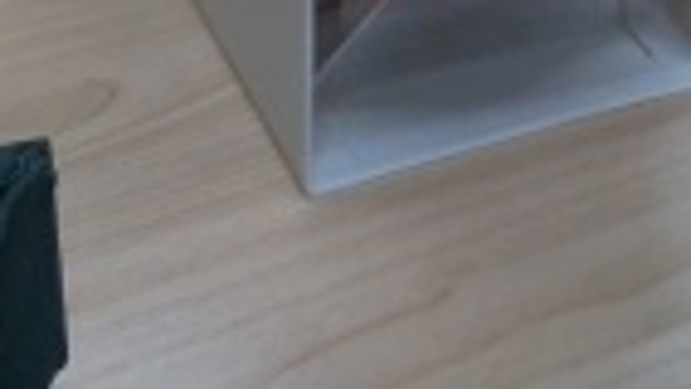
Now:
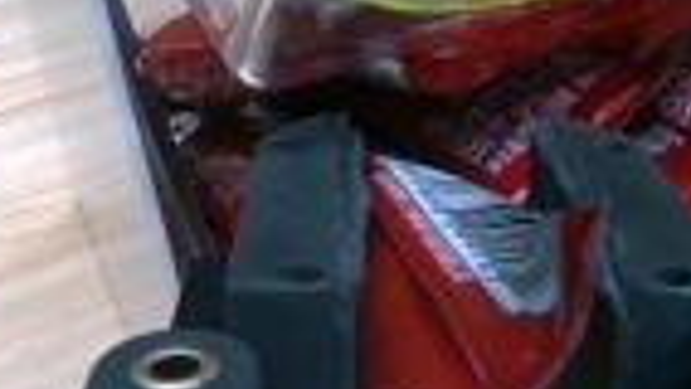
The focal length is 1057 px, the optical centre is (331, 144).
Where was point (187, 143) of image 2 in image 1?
out of view
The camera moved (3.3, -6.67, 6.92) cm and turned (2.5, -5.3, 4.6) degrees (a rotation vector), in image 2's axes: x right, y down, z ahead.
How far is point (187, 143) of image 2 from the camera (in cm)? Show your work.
In image 1: out of view, so can't triangulate
Estimated depth ≈ 13.2 cm
